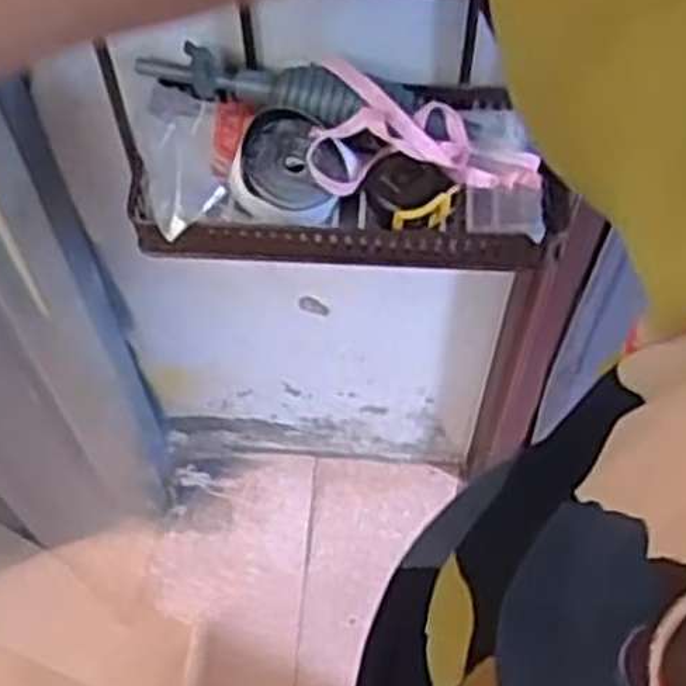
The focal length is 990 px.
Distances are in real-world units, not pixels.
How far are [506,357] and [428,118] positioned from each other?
526 mm

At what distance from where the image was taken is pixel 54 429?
124.0 cm

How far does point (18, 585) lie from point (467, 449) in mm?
669

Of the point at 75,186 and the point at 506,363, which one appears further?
the point at 506,363

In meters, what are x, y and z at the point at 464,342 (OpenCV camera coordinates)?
(0.152, -0.001, 1.234)

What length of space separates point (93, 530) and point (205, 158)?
773 mm

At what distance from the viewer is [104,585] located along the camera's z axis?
1.391 metres

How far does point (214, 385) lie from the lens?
4.501 feet

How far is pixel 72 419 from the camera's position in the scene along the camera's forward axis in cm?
124.9

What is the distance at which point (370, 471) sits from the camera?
1529 millimetres

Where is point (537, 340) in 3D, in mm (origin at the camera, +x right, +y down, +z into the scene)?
(243, -3, 1224)

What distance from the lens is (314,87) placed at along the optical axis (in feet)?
2.649

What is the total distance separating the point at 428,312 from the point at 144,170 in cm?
45.1

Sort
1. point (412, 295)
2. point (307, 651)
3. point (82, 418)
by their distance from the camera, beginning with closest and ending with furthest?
point (412, 295)
point (82, 418)
point (307, 651)

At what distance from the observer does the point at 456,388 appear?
4.388 feet

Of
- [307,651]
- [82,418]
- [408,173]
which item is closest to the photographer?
[408,173]

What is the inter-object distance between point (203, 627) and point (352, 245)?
32.41 inches

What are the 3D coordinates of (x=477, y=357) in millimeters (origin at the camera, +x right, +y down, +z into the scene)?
(173, 19, 1271)

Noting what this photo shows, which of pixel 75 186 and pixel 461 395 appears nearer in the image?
pixel 75 186

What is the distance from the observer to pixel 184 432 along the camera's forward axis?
148.8 centimetres

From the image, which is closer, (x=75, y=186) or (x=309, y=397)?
(x=75, y=186)

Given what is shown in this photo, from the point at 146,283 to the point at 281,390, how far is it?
0.310m

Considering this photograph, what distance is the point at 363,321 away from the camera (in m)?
1.192
